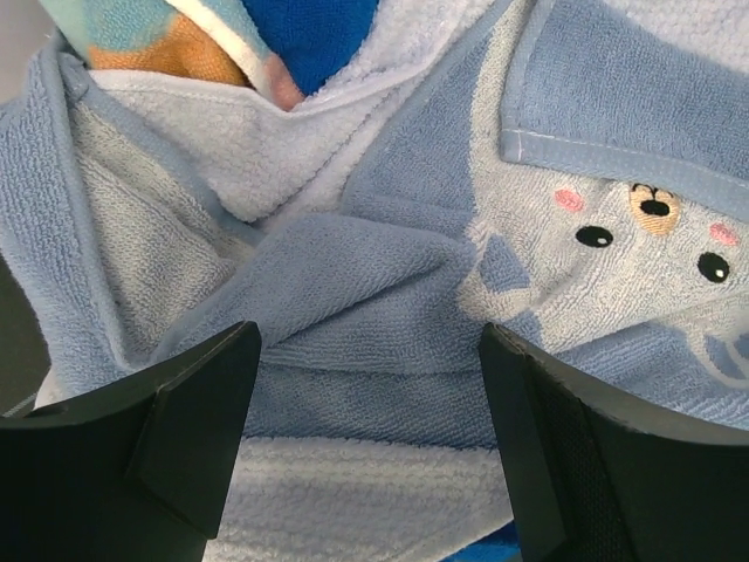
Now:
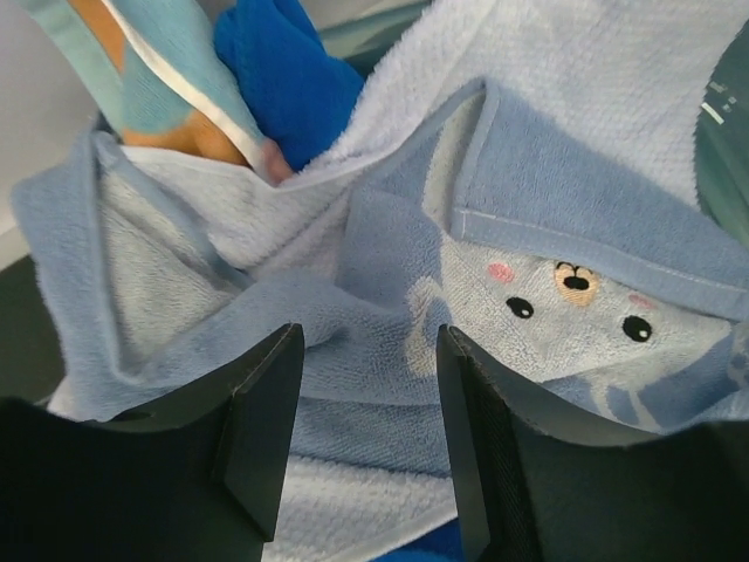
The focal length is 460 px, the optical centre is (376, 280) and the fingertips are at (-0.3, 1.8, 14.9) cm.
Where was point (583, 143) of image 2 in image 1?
[661, 41]
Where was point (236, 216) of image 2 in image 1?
[241, 155]
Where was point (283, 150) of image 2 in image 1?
[291, 69]
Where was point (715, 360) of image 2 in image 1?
out of view
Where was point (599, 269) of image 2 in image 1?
[682, 192]
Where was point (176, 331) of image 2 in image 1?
[184, 307]
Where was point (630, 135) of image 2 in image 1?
[710, 27]
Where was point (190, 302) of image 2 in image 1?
[196, 271]
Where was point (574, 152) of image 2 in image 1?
[650, 54]
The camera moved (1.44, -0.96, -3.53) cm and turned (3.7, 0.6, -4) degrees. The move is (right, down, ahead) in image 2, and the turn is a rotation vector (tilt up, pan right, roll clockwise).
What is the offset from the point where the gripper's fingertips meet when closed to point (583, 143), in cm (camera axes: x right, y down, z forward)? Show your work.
Same point in image 1: (661, 41)
Lens distortion: small
Corrected for the turn = (661, 41) rotated by (-3.7, -0.6, 4) degrees = (661, 98)
Shift in x = 661 − 583 = 78 px
Pixels from centre = 661 − 376 = 285 px
Depth = (focal length × move right − pixels from centre × move ahead) ÷ shift = (460 × 1.44 − 285 × (-3.53)) ÷ 78 = (662.4 − (-1006.05)) ÷ 78 = 1668.45 ÷ 78 = 21.4 cm
Right of the camera = (x − centre x) × depth ÷ focal length = (583 − 376) × 21.4 ÷ 460 = 9.6 cm
Down from the camera = (y − centre y) × depth ÷ focal length = (143 − 280) × 21.4 ÷ 460 = -6.4 cm
From the fingertips = (right, down, depth) − fingertips = (9.6, -6.4, 21.4) − (-0.3, 1.8, 14.9) = (9.9, -8.2, 6.5) cm
Is that point where the fingertips would close? no
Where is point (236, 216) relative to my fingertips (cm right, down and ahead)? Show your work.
Same point in image 1: (241, 155)
Lens distortion: small
Corrected for the turn = (241, 155) rotated by (-3.7, -0.6, 4) degrees = (246, 177)
Shift in y = 177 − 216 = -39 px
Pixels from centre = 177 − 280 = -103 px
Depth = (focal length × move down − pixels from centre × move ahead) ÷ shift = (460 × (-0.96) − (-103) × (-3.53)) ÷ (-39) = (-441.6 − 363.59) ÷ (-39) = -805.19 ÷ (-39) = 20.6 cm
Right of the camera = (x − centre x) × depth ÷ focal length = (236 − 376) × 20.6 ÷ 460 = -6.3 cm
Down from the camera = (y − centre y) × depth ÷ focal length = (216 − 280) × 20.6 ÷ 460 = -2.9 cm
From the fingertips = (right, down, depth) − fingertips = (-6.3, -2.9, 20.6) − (-0.3, 1.8, 14.9) = (-6.0, -4.7, 5.7) cm
Is that point where the fingertips would close? no
